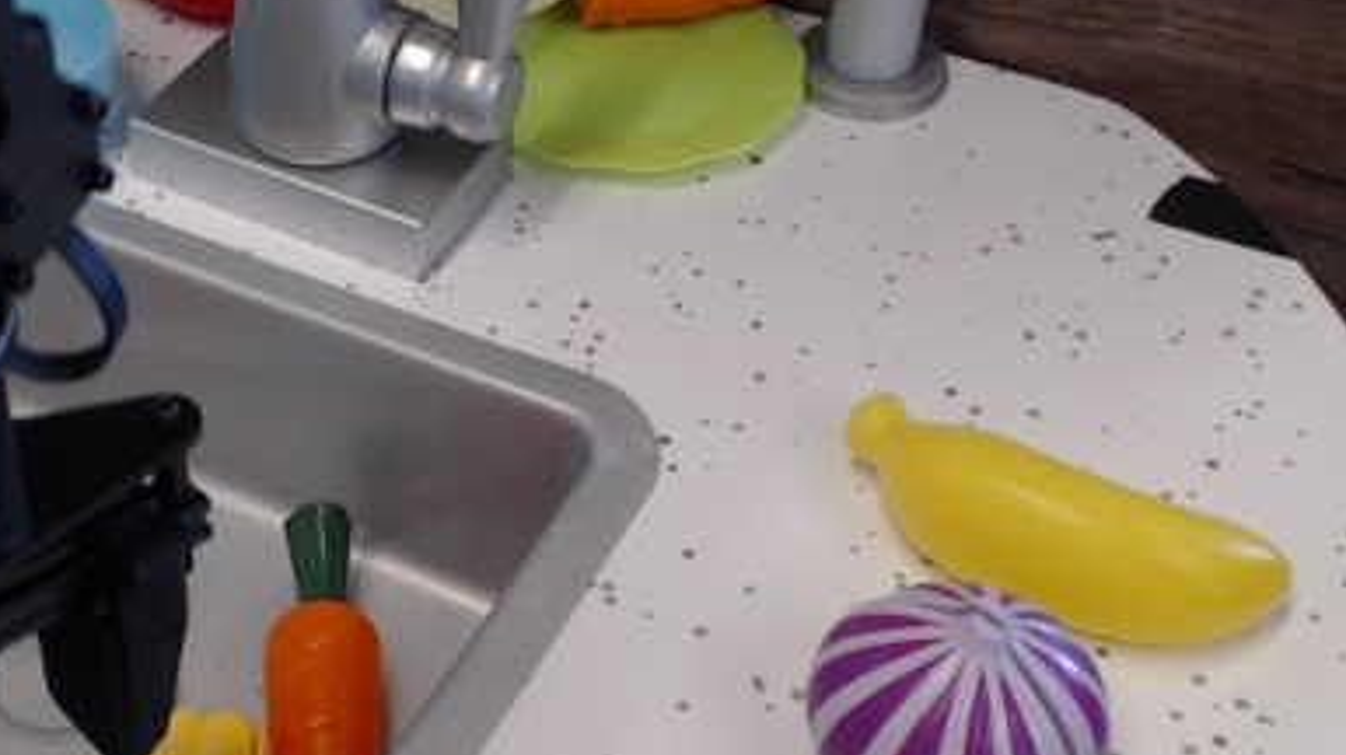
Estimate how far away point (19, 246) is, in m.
0.289
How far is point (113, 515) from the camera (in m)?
0.351
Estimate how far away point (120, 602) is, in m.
0.349
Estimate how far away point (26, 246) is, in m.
0.291
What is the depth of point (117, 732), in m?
0.378
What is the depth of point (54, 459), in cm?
34.5
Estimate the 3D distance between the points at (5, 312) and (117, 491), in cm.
4.9
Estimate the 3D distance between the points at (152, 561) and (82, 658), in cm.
3.5
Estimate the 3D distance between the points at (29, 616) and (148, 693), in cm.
2.9
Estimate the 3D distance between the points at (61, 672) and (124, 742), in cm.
2.1
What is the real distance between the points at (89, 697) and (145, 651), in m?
0.027
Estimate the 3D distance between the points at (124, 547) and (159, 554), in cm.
0.6
